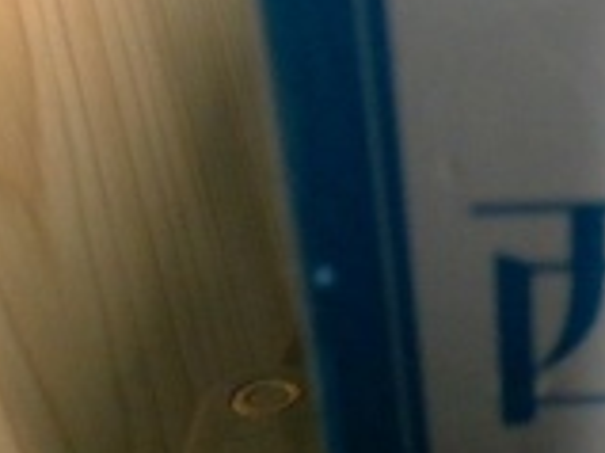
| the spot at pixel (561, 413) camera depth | 2.0in |
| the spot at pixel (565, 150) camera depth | 1.7in |
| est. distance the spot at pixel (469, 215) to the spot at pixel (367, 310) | 0.4in |
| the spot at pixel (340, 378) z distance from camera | 2.1in |
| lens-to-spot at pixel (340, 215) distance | 1.9in |
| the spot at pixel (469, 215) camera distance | 1.8in |
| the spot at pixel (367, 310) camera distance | 2.0in |
